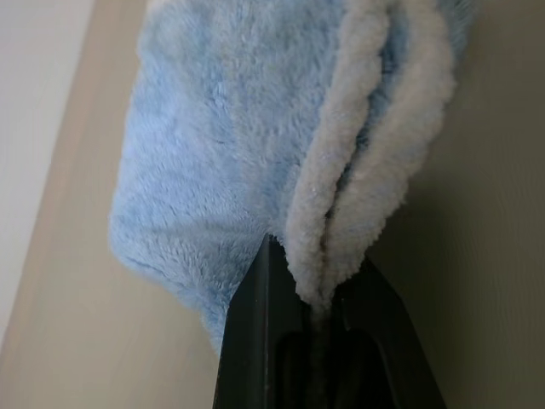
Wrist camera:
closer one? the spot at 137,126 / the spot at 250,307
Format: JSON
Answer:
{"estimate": "spot at 250,307"}
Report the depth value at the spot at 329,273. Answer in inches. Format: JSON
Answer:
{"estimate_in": 2.5}
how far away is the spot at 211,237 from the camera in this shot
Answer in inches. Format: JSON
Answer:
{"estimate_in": 3.8}
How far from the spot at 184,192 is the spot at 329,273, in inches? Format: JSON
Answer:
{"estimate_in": 2.2}
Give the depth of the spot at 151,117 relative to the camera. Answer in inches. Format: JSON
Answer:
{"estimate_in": 4.3}
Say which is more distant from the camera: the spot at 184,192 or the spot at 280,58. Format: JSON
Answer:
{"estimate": "spot at 184,192"}
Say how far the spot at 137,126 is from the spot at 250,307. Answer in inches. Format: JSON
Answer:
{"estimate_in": 3.1}
